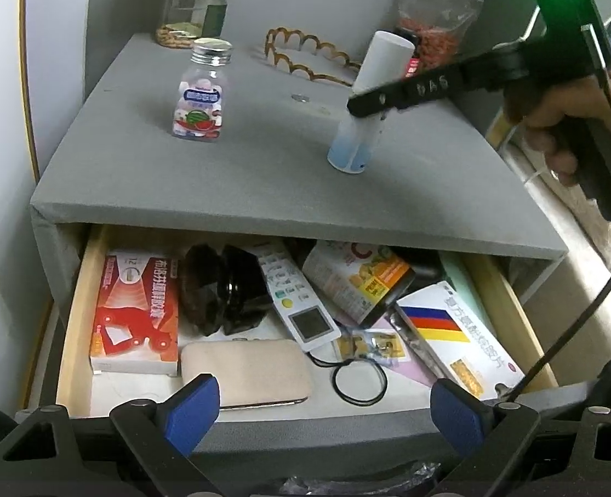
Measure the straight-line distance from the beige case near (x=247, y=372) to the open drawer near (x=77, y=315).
approximately 5.7 in

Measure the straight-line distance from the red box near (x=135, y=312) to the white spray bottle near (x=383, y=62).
approximately 10.6 in

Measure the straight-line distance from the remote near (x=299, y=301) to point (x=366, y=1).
approximately 18.3 in

